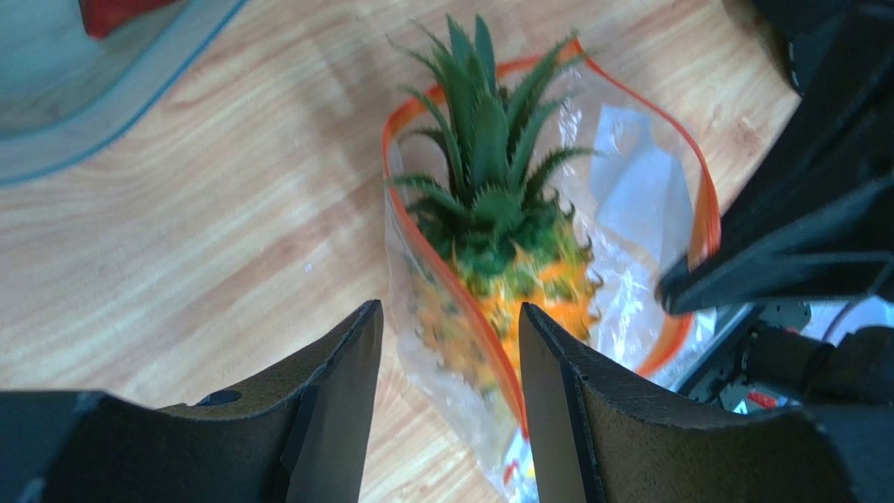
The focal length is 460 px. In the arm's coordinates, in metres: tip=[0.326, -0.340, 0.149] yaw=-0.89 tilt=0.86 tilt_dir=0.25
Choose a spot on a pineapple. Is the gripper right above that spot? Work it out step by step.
Pineapple: at (494, 214)
Going straight down, the gripper lands at: (352, 263)
Offset right in the picture ≈ 0.041 m
Offset up in the picture ≈ 0.031 m
Picture right, in the arm's axes = (cos(yaw), sin(yaw)) = (cos(-0.89), sin(-0.89)) = (0.629, -0.777)
Picture up, in the arm's axes = (-sin(yaw), cos(yaw)) = (0.777, 0.629)
Move = offset right · picture right + offset up · picture up = 0.041 · (0.629, -0.777) + 0.031 · (0.777, 0.629) = (0.050, -0.012) m
Goal = tip + move = (0.326, -0.340) + (0.050, -0.012) = (0.376, -0.352) m
Distance to move = √(0.050² + (-0.012)²) = 0.051 m
Lined up (within 0.02 m)? 0.051 ≥ 0.02, so no
